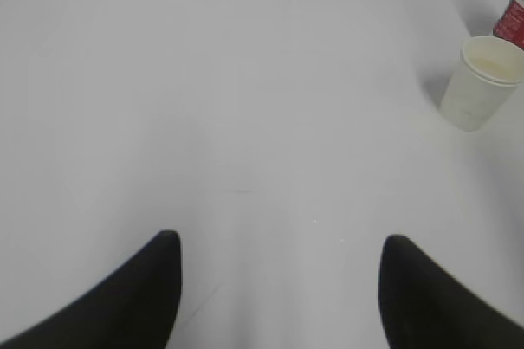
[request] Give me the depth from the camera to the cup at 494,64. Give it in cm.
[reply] 43.8 centimeters
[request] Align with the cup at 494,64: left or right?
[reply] Right
